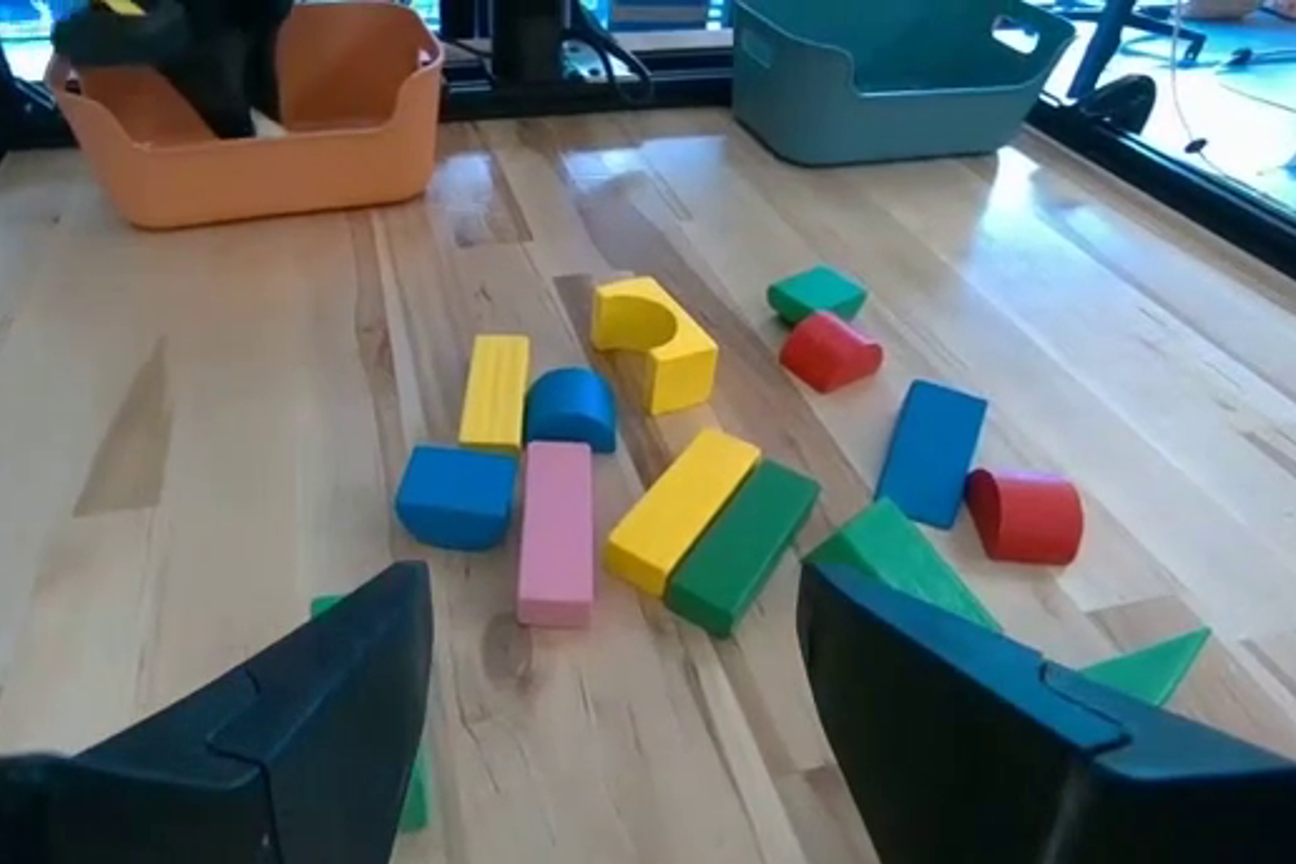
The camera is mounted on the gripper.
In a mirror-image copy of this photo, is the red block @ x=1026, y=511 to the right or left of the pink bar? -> Left.
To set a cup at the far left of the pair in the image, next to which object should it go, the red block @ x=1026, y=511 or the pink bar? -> The pink bar.
